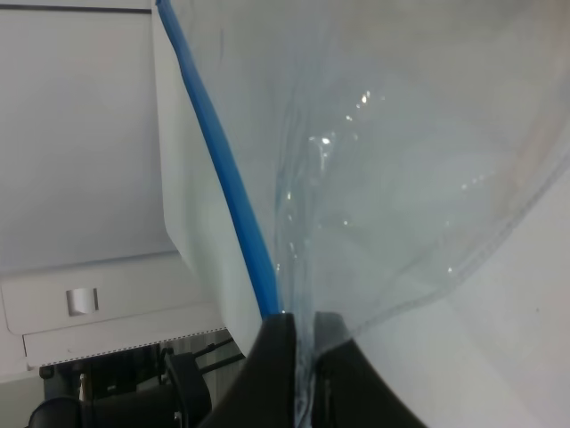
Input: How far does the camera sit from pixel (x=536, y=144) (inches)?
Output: 8.2 inches from the camera.
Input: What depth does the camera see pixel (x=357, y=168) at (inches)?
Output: The camera is 12.9 inches from pixel (x=357, y=168).
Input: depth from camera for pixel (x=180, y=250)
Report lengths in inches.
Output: About 32.8 inches from the camera.
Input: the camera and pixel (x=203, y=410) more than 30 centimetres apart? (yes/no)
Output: Yes.
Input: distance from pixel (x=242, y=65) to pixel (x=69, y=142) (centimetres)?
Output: Roughly 50.2 centimetres in a straight line.
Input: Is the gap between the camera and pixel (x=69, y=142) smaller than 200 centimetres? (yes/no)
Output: Yes.
